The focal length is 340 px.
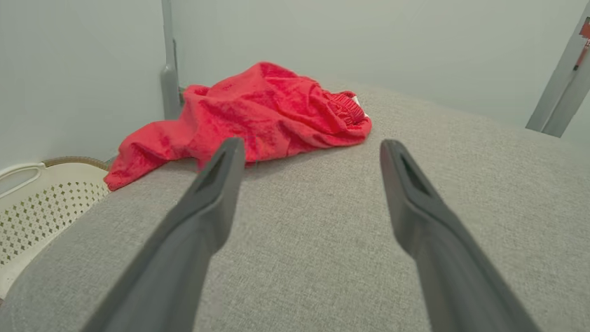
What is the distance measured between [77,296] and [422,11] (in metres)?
0.761

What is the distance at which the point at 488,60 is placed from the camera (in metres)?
0.704

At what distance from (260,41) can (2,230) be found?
677 mm

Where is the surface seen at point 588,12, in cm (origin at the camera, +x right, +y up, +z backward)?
(55.8, 28.9, -59.2)

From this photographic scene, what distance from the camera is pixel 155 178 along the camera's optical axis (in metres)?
0.316

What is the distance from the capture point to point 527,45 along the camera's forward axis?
659 millimetres

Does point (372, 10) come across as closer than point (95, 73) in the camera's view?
No

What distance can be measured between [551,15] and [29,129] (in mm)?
977

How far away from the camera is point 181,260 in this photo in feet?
0.230

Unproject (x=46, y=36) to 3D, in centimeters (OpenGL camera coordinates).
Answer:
(-39.9, 20.7, -52.7)

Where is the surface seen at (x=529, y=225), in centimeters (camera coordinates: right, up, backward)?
(20.3, -5.1, -29.3)

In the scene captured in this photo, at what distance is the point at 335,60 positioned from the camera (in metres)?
0.839

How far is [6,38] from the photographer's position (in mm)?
477

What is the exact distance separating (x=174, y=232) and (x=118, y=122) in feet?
2.447

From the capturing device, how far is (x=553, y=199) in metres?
0.325

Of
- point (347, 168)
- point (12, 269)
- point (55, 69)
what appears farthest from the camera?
point (12, 269)

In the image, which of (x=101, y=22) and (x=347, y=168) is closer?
(x=347, y=168)

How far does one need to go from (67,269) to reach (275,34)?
29.84 inches

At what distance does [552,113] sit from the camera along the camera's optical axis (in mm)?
712

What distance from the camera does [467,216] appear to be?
11.64 inches

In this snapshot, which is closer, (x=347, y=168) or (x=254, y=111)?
(x=254, y=111)

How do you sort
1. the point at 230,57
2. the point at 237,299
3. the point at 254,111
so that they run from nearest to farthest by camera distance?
the point at 237,299 → the point at 254,111 → the point at 230,57

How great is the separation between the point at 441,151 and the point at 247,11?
0.689m
